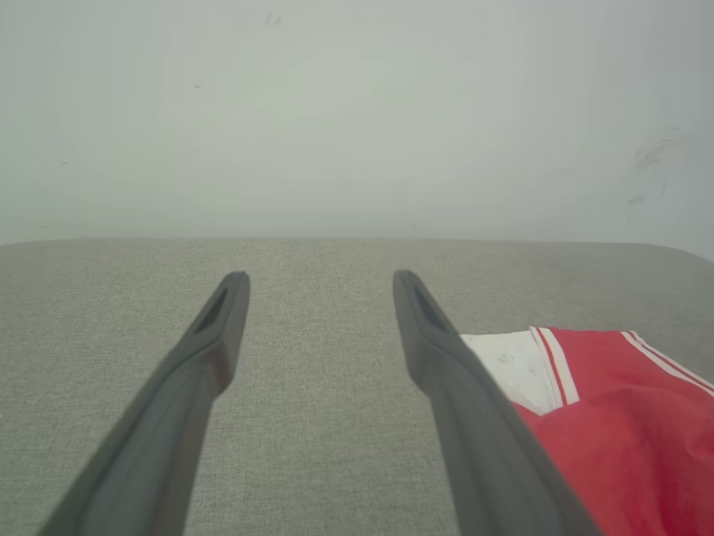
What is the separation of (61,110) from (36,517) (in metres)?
0.530

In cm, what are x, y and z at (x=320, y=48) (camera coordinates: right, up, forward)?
(-5.2, 31.5, 50.8)

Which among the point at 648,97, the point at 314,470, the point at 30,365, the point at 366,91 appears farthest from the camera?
the point at 648,97

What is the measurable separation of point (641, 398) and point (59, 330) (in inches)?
16.93

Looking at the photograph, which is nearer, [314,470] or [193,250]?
[314,470]

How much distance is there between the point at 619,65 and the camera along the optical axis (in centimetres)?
61.8

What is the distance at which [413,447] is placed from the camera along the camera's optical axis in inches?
9.73

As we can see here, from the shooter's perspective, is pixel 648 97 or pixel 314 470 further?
pixel 648 97

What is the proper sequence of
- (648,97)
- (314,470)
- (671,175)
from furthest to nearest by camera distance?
(671,175), (648,97), (314,470)

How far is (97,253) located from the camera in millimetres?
400

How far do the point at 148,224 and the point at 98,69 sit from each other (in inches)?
9.41

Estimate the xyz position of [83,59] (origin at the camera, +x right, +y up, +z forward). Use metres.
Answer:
(-0.370, 0.282, 0.452)

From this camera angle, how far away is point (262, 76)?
20.09 inches

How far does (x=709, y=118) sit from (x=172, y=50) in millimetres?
971

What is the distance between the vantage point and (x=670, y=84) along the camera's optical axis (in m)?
0.656

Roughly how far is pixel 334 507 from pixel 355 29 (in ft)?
1.834

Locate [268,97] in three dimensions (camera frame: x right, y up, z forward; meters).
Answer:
(-0.131, 0.254, 0.527)

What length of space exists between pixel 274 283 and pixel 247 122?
298mm

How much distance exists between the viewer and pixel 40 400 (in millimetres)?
235

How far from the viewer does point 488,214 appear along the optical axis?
0.718 metres

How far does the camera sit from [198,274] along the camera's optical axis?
0.380m

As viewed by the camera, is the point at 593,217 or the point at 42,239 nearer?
the point at 42,239

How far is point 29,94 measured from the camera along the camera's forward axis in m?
0.458
